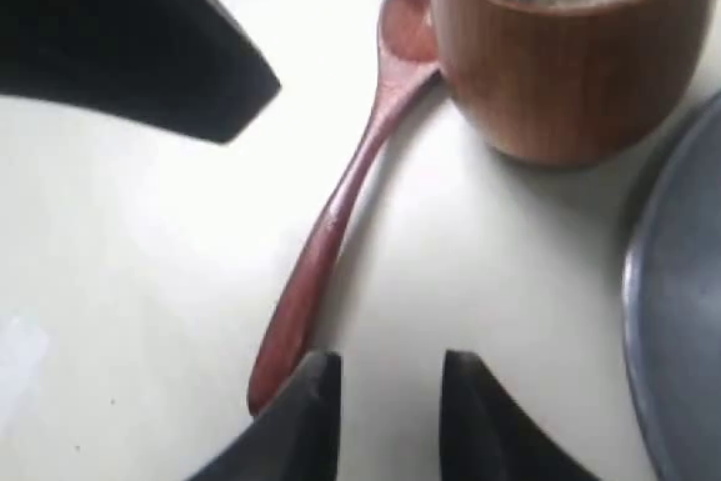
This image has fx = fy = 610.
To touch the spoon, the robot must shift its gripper 0.5 cm to the right, 5.9 cm up and 13.5 cm forward.
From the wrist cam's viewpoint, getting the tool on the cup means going up.
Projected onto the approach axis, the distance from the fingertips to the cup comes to 5.0 cm.
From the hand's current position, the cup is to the right.
